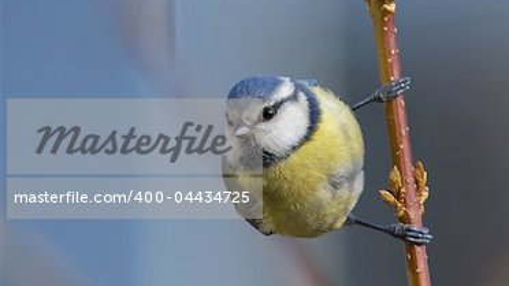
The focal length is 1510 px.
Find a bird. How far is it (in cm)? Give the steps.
Location: (301, 158)
Opposite edges: (236, 84), (411, 242)
Apparent span = √((411 - 236)² + (242 - 84)²) = 236 px
Actual span ≈ 7.8 cm
Distance = focal length · actual span / apparent span = 1510 · 7.8 / 236 = 49.9 cm
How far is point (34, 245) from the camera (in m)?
0.387
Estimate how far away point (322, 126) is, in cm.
50.4
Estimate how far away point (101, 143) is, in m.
0.488
